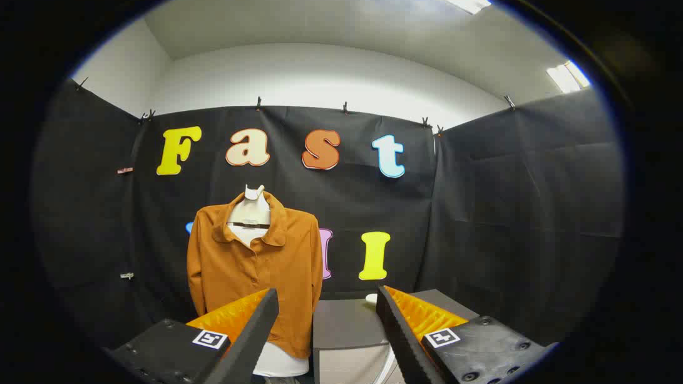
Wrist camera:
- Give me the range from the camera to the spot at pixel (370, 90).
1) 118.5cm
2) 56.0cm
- 1)
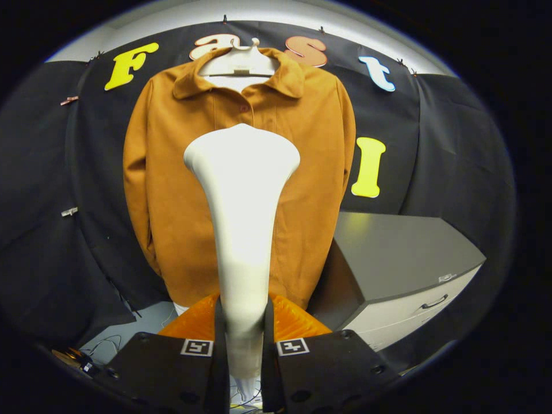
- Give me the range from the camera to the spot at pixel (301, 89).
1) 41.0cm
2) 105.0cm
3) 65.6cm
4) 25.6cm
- 4)
